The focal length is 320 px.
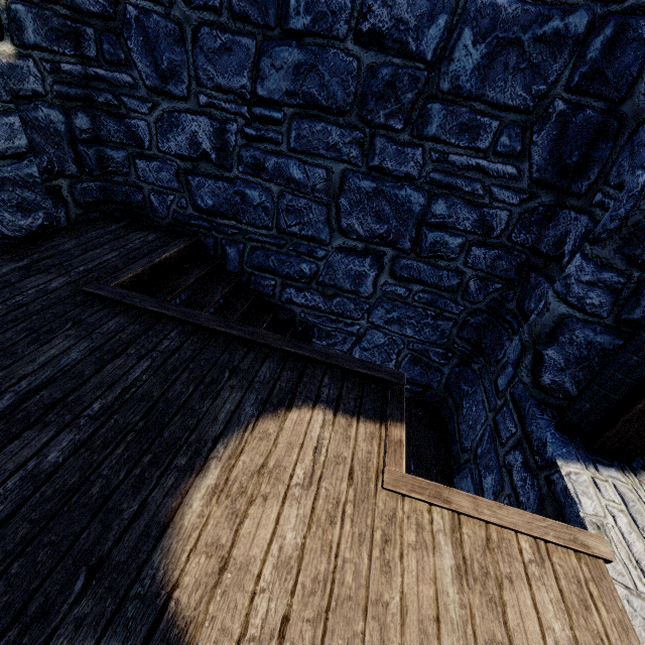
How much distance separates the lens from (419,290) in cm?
458

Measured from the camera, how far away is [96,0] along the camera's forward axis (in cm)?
359

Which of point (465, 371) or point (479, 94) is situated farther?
point (465, 371)

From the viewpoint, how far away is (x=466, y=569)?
1.88m

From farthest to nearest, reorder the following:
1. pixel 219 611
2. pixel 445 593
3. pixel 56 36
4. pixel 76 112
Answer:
pixel 76 112 → pixel 56 36 → pixel 445 593 → pixel 219 611

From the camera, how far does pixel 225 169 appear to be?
14.0 feet

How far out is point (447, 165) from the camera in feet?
12.2

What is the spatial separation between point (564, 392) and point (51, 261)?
18.2ft

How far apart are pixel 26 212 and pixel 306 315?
3.62m

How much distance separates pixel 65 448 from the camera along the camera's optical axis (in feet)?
6.54

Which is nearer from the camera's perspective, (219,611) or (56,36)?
(219,611)

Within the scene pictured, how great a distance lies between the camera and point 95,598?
1.48m

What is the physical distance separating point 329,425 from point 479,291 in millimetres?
3066

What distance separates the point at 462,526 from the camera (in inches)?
81.6

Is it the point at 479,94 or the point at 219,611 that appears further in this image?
the point at 479,94

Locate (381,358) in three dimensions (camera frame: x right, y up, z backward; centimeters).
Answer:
(97, -59, -533)

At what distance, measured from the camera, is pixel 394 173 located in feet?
12.7

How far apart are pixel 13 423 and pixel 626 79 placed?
5.65m

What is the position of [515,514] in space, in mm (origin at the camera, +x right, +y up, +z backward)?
(1296, -1289, -2166)

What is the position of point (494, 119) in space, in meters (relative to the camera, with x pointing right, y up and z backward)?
(1.81, 2.14, -3.41)

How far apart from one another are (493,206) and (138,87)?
4.57 metres

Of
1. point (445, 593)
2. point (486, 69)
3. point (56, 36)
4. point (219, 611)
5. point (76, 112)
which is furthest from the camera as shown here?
point (76, 112)

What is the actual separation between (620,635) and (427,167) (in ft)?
13.3
